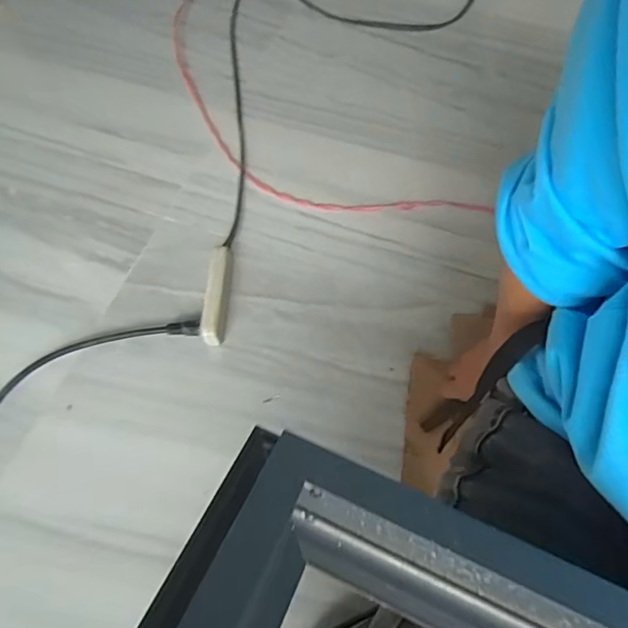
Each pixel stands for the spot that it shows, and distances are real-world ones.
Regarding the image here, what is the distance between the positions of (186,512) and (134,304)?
1.009ft

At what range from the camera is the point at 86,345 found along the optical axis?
708 mm

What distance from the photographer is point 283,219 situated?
82.2 cm

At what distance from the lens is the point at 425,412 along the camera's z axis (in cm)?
66.4

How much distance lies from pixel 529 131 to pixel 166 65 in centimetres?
68.9

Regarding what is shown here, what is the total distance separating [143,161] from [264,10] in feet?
1.49

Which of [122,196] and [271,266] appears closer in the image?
[271,266]

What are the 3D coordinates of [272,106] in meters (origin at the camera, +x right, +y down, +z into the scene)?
(-0.076, -0.382, 0.945)

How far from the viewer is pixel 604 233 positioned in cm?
26.8

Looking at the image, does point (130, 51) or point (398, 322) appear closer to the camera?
point (398, 322)

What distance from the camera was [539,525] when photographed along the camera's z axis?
0.885 feet

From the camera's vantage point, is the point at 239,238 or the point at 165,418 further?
the point at 239,238

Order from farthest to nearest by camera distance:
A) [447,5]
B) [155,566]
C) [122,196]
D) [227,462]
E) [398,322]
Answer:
[447,5]
[122,196]
[398,322]
[227,462]
[155,566]

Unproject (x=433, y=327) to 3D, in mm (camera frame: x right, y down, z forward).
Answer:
(171, 19, 738)

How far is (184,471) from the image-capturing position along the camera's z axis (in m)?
0.65

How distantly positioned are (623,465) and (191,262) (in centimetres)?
65.4

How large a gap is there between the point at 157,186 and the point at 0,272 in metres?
0.27

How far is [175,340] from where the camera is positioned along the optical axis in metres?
0.72

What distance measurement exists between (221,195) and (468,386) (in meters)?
0.49

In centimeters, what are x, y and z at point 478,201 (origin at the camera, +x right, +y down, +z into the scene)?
(26.6, -18.2, 82.9)

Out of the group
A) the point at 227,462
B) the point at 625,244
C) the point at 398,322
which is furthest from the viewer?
the point at 398,322

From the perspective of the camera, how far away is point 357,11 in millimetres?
1057

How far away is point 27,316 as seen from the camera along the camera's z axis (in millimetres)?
736
